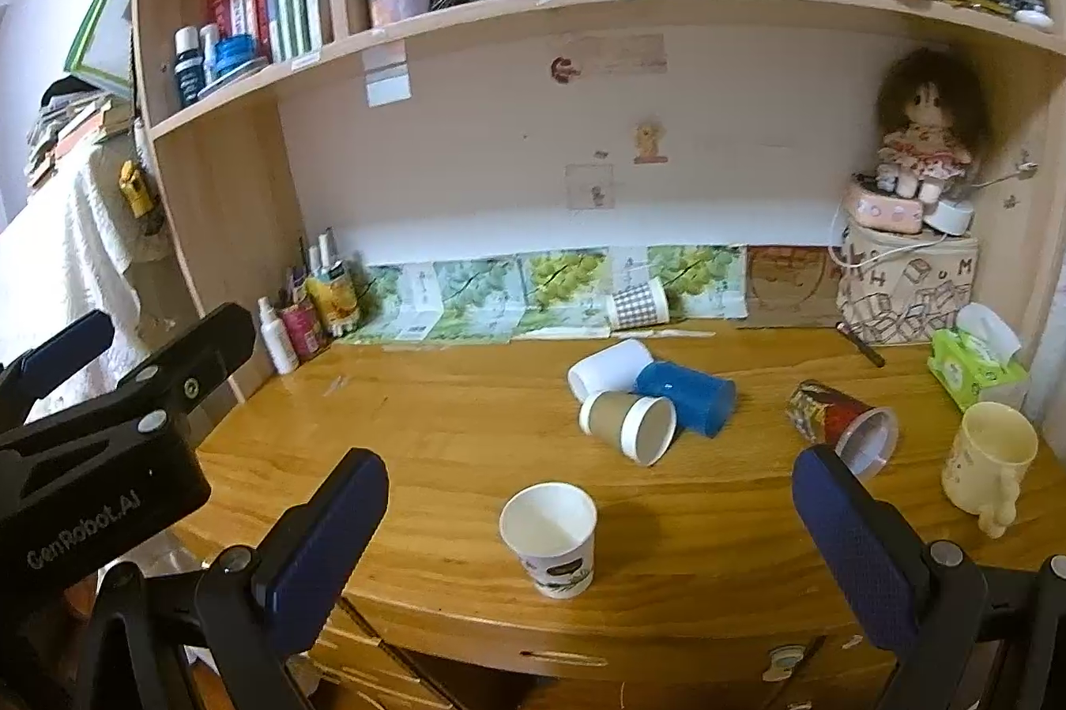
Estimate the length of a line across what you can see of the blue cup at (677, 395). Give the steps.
Real span ~ 11.7 cm
Endpoints: (634, 382), (732, 413)
Span in the image = sqrt((732 - 634)**2 + (413 - 382)**2) = 103 px
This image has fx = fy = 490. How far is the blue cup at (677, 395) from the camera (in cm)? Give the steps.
Depth = focal length * real span / span in the image = 490 * 11.7 / 103 = 55.7 cm
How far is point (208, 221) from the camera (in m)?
0.562
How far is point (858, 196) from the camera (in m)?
0.594
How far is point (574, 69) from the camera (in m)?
0.639
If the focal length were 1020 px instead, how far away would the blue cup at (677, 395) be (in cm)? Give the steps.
Depth = focal length * real span / span in the image = 1020 * 11.7 / 103 = 115.9 cm
